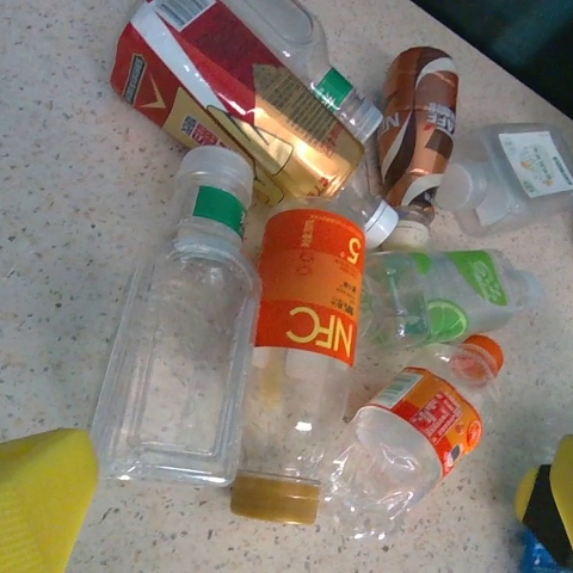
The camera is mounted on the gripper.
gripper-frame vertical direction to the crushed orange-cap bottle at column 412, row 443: down
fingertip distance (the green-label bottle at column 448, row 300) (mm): 195
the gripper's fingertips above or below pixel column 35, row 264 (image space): below
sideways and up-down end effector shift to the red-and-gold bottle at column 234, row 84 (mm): 47 left, then 57 up
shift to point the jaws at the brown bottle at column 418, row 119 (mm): 67 right, then 28 up
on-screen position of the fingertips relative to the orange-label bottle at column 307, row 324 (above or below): below
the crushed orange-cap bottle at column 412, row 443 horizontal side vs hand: right
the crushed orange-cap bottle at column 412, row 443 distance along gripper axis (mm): 100
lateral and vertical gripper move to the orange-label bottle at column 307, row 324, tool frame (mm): 8 left, then 42 down
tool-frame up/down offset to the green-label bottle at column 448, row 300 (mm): 58 down
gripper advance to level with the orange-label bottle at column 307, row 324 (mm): 118
